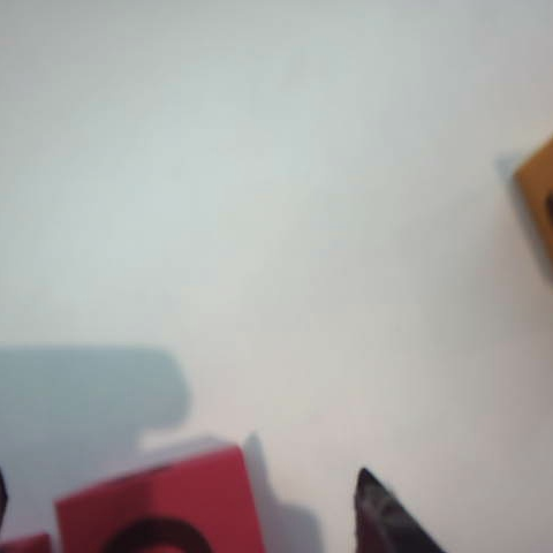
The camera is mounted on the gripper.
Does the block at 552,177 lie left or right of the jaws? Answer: right
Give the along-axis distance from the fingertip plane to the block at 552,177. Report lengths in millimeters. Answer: 116mm
